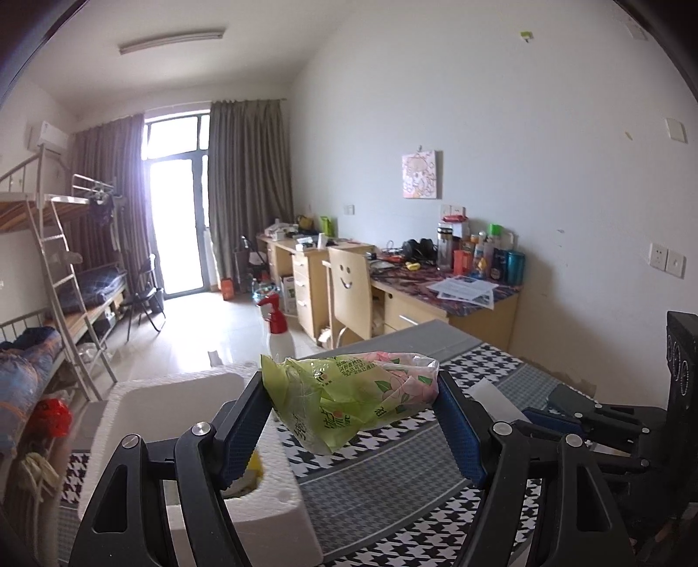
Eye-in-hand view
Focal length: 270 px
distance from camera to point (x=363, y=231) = 213 cm
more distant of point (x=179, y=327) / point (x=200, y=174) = Point (x=200, y=174)
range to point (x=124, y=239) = 235 cm
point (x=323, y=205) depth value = 268 cm
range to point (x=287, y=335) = 36 cm
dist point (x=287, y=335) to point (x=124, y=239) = 344 cm
